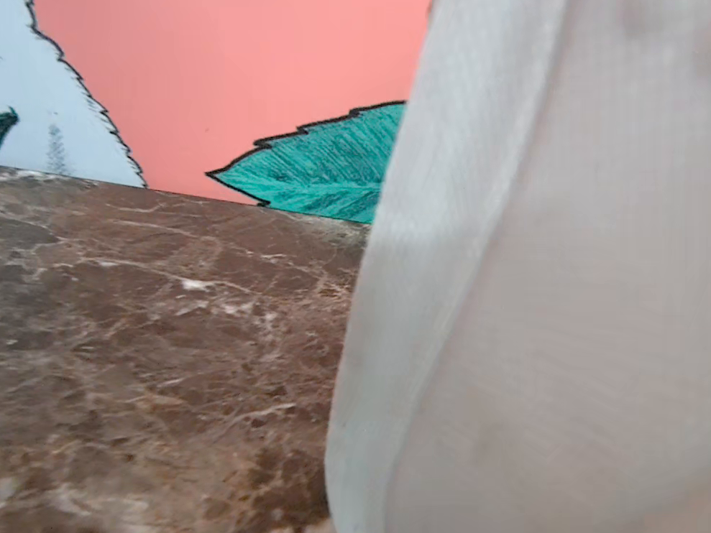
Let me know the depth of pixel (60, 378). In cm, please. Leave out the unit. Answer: 15.9
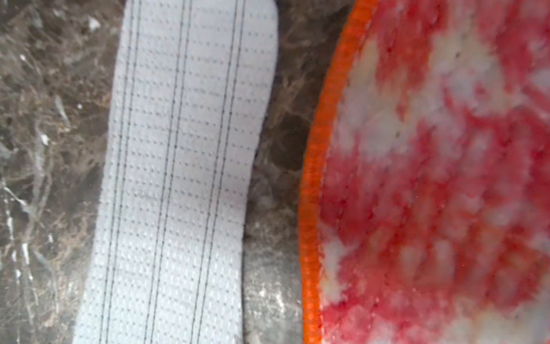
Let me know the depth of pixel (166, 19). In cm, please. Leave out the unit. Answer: 12.9
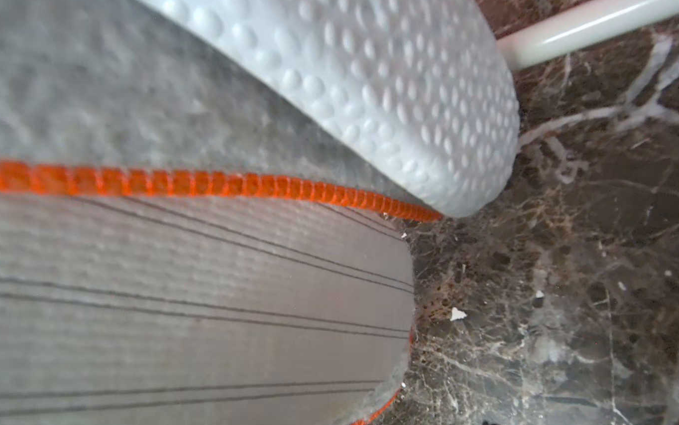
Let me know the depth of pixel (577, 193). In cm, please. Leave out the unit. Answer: 13.2
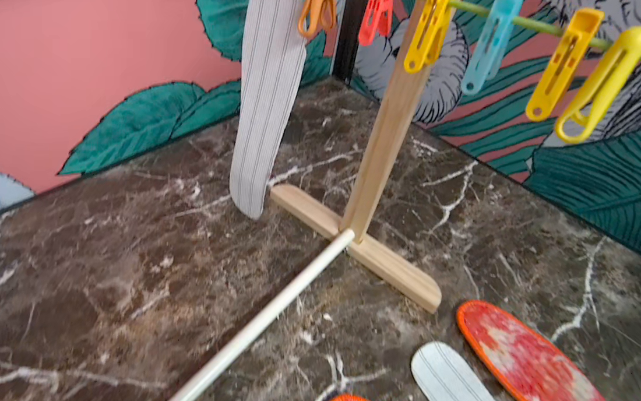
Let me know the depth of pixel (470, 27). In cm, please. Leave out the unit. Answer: 64.0
